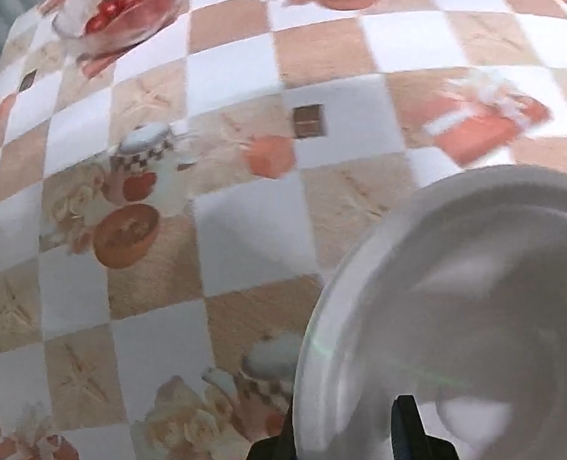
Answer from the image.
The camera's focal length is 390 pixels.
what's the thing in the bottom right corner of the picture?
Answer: a round white bowl or plate
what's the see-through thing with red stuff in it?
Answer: it looks like a clear glass bowl holding something red.
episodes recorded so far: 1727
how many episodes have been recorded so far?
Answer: 1727 episodes
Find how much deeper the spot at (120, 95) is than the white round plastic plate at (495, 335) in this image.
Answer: The spot at (120, 95) sits 17.6 centimetres further back.
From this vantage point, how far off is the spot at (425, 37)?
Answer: About 27.2 centimetres from the camera.
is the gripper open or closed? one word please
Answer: open
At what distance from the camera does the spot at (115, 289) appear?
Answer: Looks like 24.9 centimetres.
